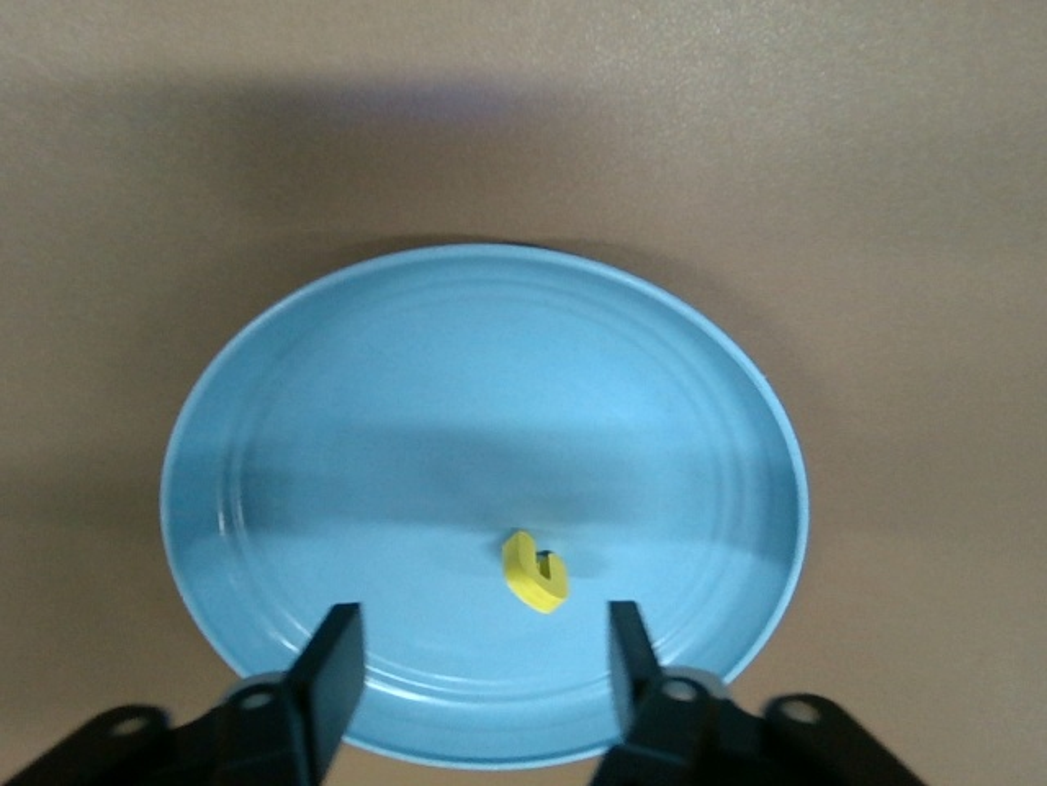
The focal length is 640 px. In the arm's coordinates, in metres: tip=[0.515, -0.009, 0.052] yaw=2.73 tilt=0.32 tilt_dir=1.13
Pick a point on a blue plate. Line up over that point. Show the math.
Blue plate: at (434, 402)
Spot straight below the gripper: (494, 508)
Error right in the image ~ -0.016 m
Error up in the image ~ 0.040 m
Image right, in the arm's axes = (cos(yaw), sin(yaw)) = (cos(2.73), sin(2.73)) = (-0.916, 0.400)
Image up, in the arm's axes = (-sin(yaw), cos(yaw)) = (-0.400, -0.916)
Move = error right * image right + error up * image up = -0.016 * (-0.916, 0.400) + 0.040 * (-0.400, -0.916) = (-0.001, -0.043) m
Target = tip + move = (0.515, -0.009) + (-0.001, -0.043) = (0.514, -0.052) m
Distance to move = sqrt((-0.001)**2 + (-0.043)**2) = 0.043 m
Lined up to begin with (within 0.02 m)? 0.043 >= 0.02, so no
